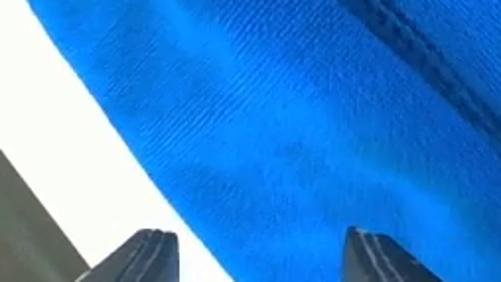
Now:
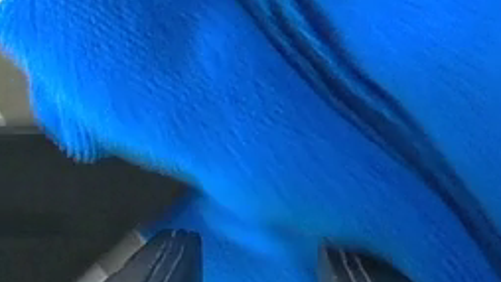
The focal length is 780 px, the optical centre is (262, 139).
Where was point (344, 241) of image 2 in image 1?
moved
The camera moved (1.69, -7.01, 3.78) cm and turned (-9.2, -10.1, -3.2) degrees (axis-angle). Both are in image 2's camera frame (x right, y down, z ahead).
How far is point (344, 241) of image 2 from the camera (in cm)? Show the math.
Match in image 1: it moved, so can't triangulate
Estimated depth ~ 12.9 cm
